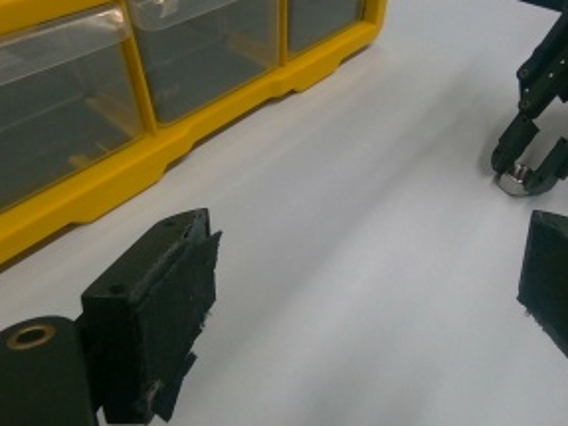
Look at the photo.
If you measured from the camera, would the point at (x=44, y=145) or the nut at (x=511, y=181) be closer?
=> point at (x=44, y=145)
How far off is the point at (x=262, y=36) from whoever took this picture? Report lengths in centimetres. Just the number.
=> 31
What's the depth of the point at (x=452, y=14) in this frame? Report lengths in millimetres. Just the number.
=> 480
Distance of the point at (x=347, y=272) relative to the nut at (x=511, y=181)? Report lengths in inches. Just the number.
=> 5
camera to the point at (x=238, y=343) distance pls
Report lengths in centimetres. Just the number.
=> 21
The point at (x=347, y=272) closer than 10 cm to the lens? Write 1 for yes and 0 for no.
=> 0
